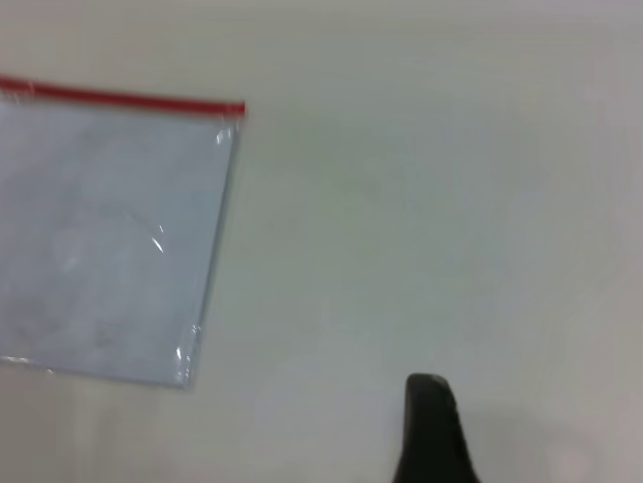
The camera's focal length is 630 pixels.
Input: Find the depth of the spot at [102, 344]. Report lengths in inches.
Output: 18.7
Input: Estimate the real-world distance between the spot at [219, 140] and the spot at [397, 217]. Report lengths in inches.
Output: 6.4
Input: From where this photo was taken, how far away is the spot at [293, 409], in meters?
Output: 0.457
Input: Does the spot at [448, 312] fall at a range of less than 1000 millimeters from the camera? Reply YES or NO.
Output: YES
